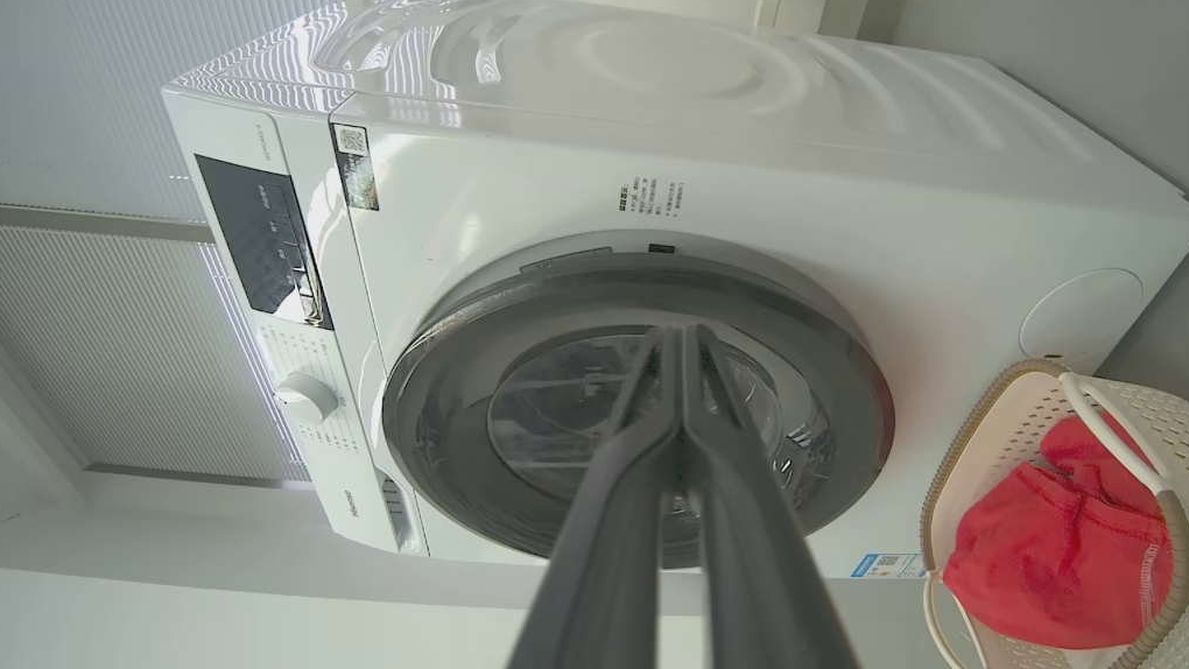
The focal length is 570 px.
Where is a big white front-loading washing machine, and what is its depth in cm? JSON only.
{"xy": [515, 177], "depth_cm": 42.2}
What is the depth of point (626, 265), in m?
0.425
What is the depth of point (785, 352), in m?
0.463
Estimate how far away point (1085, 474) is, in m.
0.485
